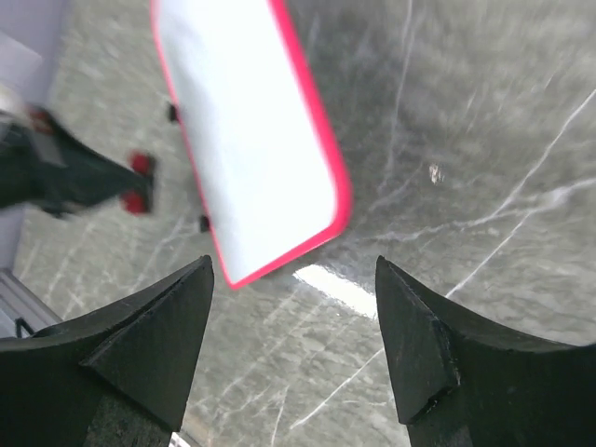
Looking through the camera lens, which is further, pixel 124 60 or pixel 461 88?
pixel 124 60

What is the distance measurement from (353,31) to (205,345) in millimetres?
404

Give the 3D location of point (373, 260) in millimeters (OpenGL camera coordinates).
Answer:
(68, -38, -363)

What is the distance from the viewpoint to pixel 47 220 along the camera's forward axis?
0.62m

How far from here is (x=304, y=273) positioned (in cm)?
39.8

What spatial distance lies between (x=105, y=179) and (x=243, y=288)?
19.0 cm

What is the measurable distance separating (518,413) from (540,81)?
1.075 feet

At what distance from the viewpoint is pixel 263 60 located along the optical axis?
220mm

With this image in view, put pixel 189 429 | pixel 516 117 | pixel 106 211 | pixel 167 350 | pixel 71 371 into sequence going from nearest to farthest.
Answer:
pixel 71 371 → pixel 167 350 → pixel 516 117 → pixel 189 429 → pixel 106 211

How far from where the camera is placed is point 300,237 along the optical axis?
0.741 feet

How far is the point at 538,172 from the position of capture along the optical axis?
30.0 centimetres

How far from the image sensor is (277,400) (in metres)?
0.42

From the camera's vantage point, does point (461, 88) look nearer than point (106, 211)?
Yes

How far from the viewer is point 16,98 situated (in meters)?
0.30

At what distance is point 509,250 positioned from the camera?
0.31 metres

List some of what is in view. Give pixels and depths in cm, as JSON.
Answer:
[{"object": "red block", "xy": [141, 165], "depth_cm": 39.4}]

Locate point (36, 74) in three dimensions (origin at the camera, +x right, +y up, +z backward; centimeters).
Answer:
(-45.3, 24.8, -61.0)

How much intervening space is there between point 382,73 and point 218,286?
0.31m
